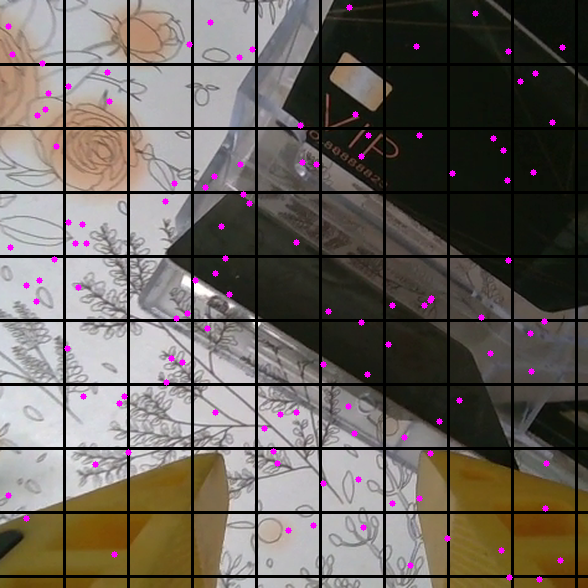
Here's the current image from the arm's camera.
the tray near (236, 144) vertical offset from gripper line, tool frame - 1.9 inches up
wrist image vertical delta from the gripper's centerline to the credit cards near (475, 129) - 2.4 inches up
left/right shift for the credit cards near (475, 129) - 1.1 inches right
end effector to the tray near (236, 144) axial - 3.6 inches
